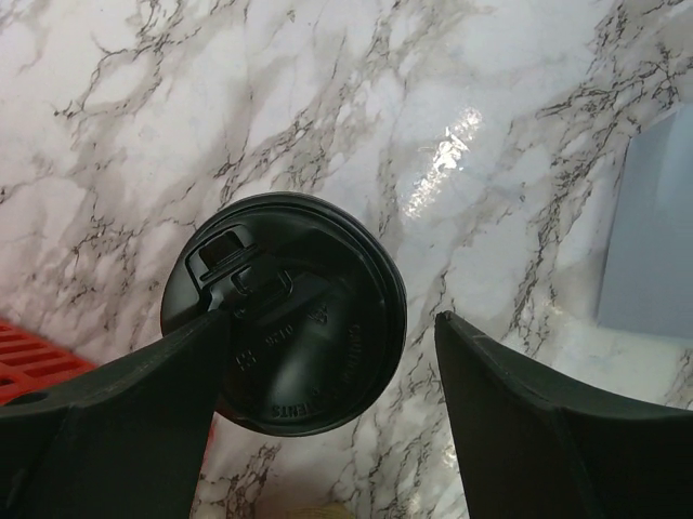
What's the distance from my viewpoint to the coffee cup at pixel (303,287)?
=> 14.6 cm
Tell me how far it is between the cup lid at pixel (314,323) and the coffee cup at pixel (303,287).
=> 1.3 cm
please estimate depth for point (142,343)
=> 27.9 cm
Kindly provide the distance between the marble table at pixel (455,146) and point (142,343).
=> 23.7 cm
What's the depth to the marble table at pixel (455,146)?
=> 25.3 cm
How far off is point (9,191) from point (257,282)?
=> 25.1 cm
Give the depth of the cup lid at pixel (314,323) relative to the camera.
=> 14.7 cm
